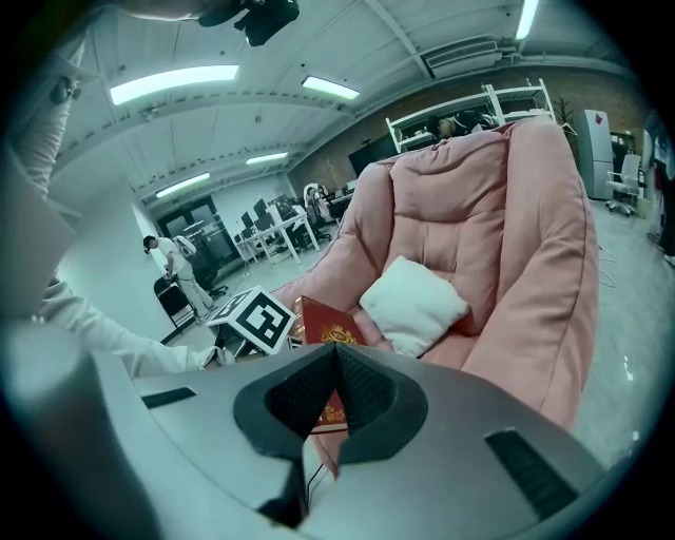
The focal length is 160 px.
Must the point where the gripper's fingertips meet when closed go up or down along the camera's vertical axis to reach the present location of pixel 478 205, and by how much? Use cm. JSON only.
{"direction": "up", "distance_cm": 20.0}

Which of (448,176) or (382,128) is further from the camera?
(382,128)

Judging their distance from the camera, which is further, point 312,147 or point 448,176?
point 312,147

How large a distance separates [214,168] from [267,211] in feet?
7.05

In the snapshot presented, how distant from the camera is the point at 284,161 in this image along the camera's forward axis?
14.126ft

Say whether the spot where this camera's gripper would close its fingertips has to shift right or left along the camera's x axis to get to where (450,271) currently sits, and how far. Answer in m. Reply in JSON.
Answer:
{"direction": "right", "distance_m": 0.299}

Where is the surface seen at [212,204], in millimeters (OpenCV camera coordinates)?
(-3610, -1833, 3729)

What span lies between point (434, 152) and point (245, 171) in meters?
4.87

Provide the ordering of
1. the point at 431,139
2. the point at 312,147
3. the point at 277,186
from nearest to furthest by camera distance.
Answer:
the point at 431,139, the point at 312,147, the point at 277,186

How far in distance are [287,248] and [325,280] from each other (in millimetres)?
3051

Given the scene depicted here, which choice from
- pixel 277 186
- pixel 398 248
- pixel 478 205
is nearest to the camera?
pixel 478 205

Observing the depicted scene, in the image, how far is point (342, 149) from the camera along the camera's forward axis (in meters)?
3.63

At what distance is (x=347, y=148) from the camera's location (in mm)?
3537

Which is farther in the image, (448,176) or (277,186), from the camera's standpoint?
(277,186)

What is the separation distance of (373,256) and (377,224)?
0.361ft

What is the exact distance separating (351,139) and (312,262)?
3.31 metres

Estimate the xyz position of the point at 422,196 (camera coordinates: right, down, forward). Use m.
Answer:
(0.245, -0.205, 0.407)

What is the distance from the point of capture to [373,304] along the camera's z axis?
1.346 ft

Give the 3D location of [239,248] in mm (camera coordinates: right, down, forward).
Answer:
(-2864, -560, 4235)

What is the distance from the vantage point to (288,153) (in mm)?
3721

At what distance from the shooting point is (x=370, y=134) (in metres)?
3.04

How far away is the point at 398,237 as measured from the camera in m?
0.49

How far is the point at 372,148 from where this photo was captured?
9.604ft

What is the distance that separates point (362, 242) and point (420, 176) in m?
0.27

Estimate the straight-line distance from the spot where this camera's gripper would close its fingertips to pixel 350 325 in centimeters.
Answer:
31.4

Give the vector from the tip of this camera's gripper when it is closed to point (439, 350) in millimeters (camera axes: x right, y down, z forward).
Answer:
(221, 123, 174)

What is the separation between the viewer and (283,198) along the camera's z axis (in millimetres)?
2312
